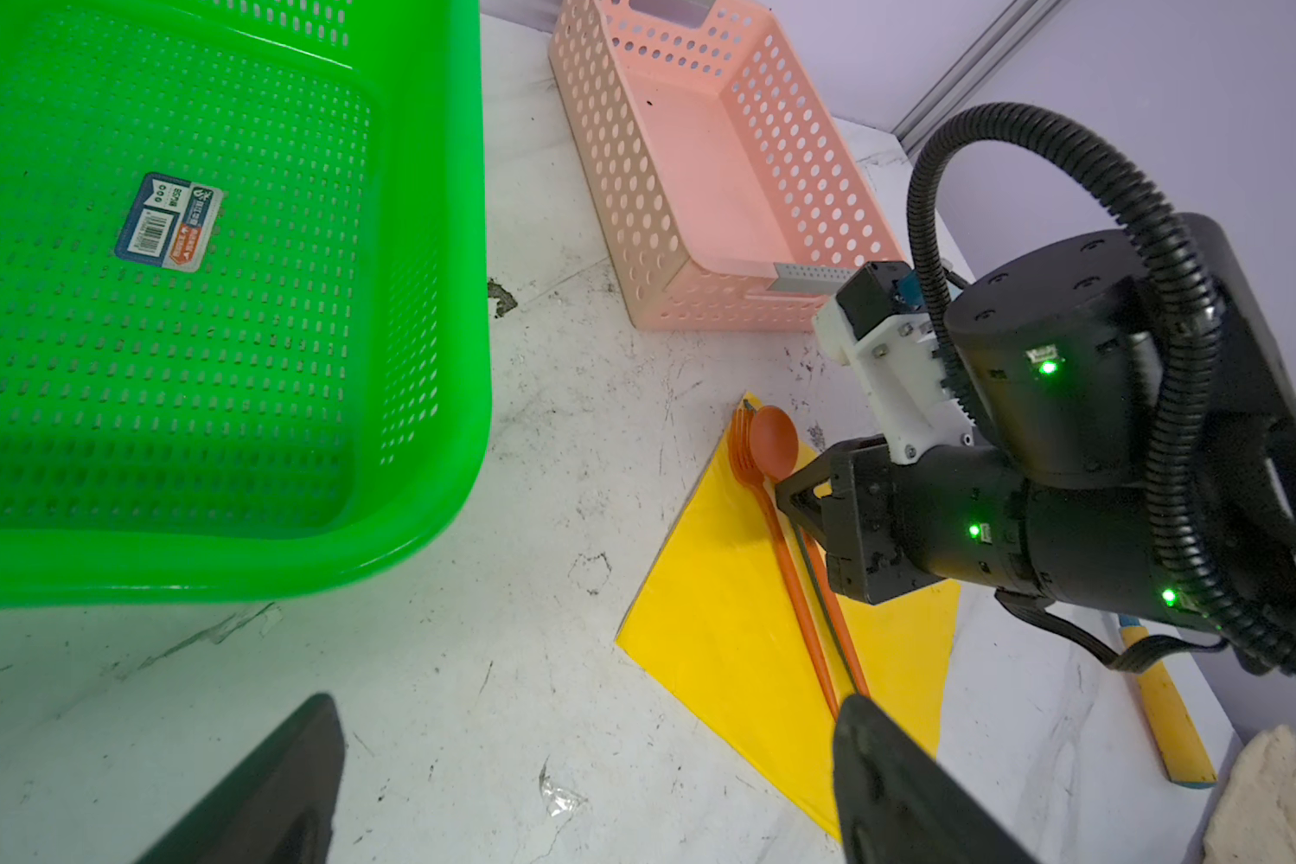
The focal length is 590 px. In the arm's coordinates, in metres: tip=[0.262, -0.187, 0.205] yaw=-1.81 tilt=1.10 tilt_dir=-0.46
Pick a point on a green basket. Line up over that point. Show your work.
Green basket: pixel (70, 421)
Spot straight below the gripper: (405, 783)
Gap right in the image ≈ -0.156 m
Gap up in the image ≈ 0.117 m
Image right, in the arm's axes = (cos(yaw), sin(yaw)) = (cos(-1.81), sin(-1.81)) = (-0.237, -0.972)
Image up, in the arm's axes = (-sin(yaw), cos(yaw)) = (0.972, -0.237)
Move = gap right × image right + gap up × image up = -0.156 × (-0.237, -0.972) + 0.117 × (0.972, -0.237) = (0.151, 0.124) m
Goal = tip + move = (0.262, -0.187) + (0.151, 0.124) = (0.413, -0.063) m
Distance to move = √(0.151² + 0.124²) = 0.195 m
Lined up to begin with (within 0.02 m)? 0.195 ≥ 0.02, so no
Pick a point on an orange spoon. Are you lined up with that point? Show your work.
Orange spoon: pixel (774, 439)
Spot straight below the gripper: (405, 783)
Gap right in the image ≈ 0.200 m
Gap up in the image ≈ 0.177 m
Image right, in the arm's axes = (cos(yaw), sin(yaw)) = (cos(-1.81), sin(-1.81)) = (-0.237, -0.972)
Image up, in the arm's axes = (-sin(yaw), cos(yaw)) = (0.972, -0.237)
Move = gap right × image right + gap up × image up = 0.200 × (-0.237, -0.972) + 0.177 × (0.972, -0.237) = (0.125, -0.236) m
Goal = tip + move = (0.262, -0.187) + (0.125, -0.236) = (0.387, -0.423) m
Distance to move = √(0.125² + (-0.236)²) = 0.267 m
Lined up (within 0.02 m)? 0.267 ≥ 0.02, so no
